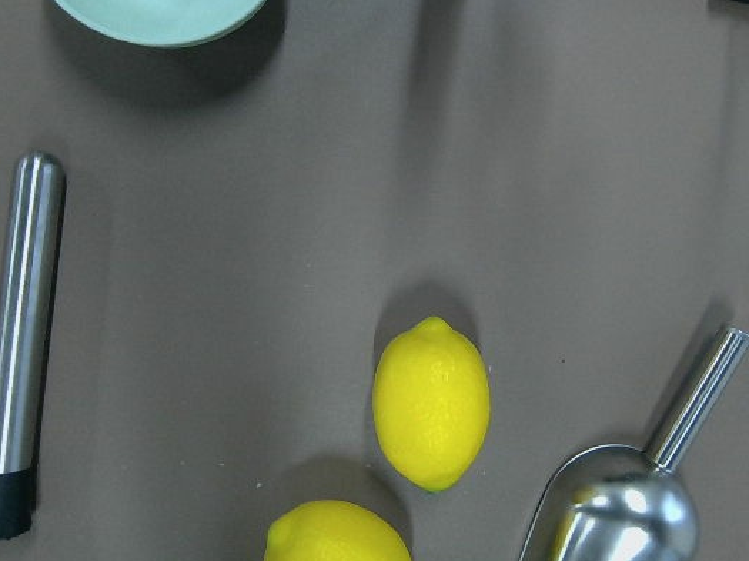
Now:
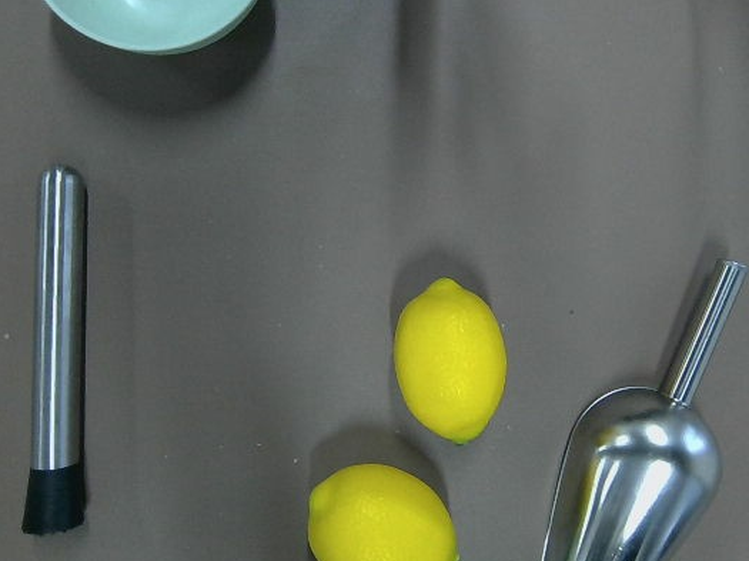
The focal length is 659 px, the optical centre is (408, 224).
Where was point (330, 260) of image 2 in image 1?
[317, 281]
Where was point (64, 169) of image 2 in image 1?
[44, 156]
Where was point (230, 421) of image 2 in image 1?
[194, 438]
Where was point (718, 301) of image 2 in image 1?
[717, 369]
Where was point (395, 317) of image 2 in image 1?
[379, 350]
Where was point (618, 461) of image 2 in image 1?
[593, 522]
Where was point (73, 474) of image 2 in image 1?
[23, 480]
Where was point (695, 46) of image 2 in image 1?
[727, 95]
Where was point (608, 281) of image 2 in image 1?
[605, 333]
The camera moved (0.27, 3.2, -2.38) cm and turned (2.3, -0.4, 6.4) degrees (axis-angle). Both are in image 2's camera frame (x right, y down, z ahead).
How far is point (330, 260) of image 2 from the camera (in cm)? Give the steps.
Match in image 1: (317, 281)
Lens distortion: small
With the camera's turn undone = (317, 281) rotated by (-2.3, 0.4, -6.4) degrees = (330, 317)
Parallax in y = 317 - 260 = 57 px
Pixels from centre = 317 - 224 = 93 px
Depth = (focal length × move down - pixels from centre × move ahead) / parallax = (659 × 3.2 - 93 × (-2.38)) / 57 = (2108.8 - (-221.34)) / 57 = 2330.14 / 57 = 40.9 cm
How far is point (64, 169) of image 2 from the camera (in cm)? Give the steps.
Match in image 1: (44, 156)
Lens distortion: small
With the camera's turn undone = (44, 156) rotated by (-2.3, 0.4, -6.4) degrees = (47, 223)
Parallax in y = 223 - 169 = 54 px
Pixels from centre = 223 - 224 = -1 px
Depth = (focal length × move down - pixels from centre × move ahead) / parallax = (659 × 3.2 - (-1) × (-2.38)) / 54 = (2108.8 - 2.38) / 54 = 2106.42 / 54 = 39.0 cm
